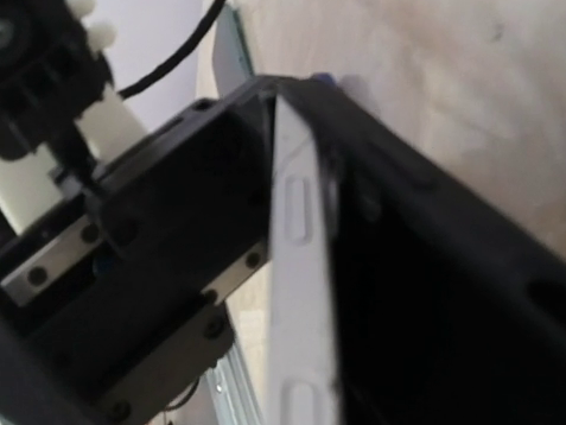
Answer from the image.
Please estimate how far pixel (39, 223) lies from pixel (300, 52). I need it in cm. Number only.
20.1
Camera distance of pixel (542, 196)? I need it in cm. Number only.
14.6
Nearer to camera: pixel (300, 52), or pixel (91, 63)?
pixel (91, 63)
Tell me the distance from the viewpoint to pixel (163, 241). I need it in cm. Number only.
17.4
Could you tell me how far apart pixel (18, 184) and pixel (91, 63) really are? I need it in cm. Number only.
6.7
